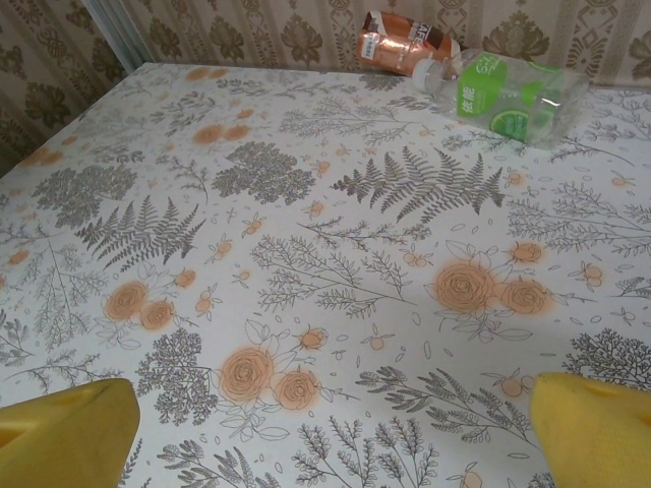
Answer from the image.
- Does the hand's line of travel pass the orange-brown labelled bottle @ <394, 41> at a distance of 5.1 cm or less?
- No.
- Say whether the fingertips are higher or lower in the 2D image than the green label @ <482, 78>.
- Lower.
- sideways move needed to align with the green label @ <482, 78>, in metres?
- Right: 0.141 m.
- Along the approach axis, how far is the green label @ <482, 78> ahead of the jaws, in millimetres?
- 317 mm.
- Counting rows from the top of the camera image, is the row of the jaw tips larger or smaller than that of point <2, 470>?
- Smaller.
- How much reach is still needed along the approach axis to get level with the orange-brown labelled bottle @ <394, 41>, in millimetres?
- 425 mm.
